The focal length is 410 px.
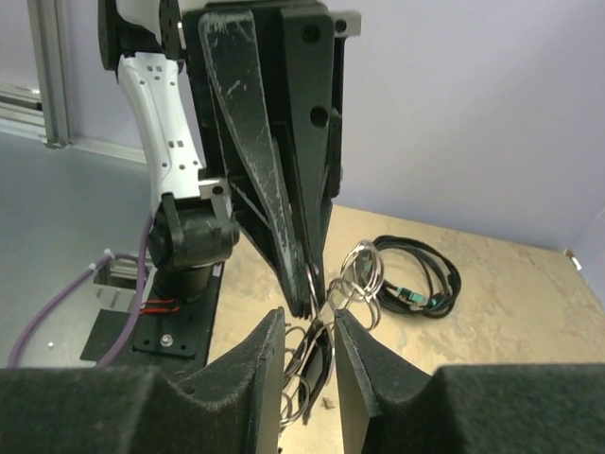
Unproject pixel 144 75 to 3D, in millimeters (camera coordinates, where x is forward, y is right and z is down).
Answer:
(468, -178, -171)

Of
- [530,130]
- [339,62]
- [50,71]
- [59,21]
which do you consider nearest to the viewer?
[339,62]

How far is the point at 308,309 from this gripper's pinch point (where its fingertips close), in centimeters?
2.3

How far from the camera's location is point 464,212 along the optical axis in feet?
2.695

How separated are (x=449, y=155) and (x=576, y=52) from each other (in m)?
0.242

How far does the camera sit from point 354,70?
2.087 ft

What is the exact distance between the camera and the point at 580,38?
1.993 feet

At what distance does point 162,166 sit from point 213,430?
431 millimetres

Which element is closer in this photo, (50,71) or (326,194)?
(326,194)

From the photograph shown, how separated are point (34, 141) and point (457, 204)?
76.2 cm

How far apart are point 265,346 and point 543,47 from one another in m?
0.712

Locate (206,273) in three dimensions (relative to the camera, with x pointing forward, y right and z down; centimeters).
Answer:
(50.3, -11.6, 5.7)

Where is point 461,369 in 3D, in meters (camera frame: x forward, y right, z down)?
(0.033, 0.013, 0.012)

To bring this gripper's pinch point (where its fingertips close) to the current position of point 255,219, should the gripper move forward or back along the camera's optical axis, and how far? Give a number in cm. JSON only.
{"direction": "forward", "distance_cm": 5.5}

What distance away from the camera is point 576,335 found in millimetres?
671

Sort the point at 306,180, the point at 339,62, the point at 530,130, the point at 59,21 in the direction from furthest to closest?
the point at 530,130
the point at 59,21
the point at 339,62
the point at 306,180

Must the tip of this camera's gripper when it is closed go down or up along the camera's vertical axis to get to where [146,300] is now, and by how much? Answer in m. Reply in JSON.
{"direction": "down", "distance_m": 0.061}

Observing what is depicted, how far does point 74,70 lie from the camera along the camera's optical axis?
63.8 centimetres

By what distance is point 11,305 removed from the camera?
460mm

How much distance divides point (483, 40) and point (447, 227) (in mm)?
370

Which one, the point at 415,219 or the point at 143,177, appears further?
the point at 415,219

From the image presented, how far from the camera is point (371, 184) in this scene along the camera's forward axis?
774mm

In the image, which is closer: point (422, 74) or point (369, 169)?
point (422, 74)

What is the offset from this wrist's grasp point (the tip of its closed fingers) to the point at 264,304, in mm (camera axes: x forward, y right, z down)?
(409, -54, 76)

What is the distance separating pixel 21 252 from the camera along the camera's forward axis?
514 millimetres

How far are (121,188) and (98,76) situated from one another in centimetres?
17.7

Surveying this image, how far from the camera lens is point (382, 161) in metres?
0.742
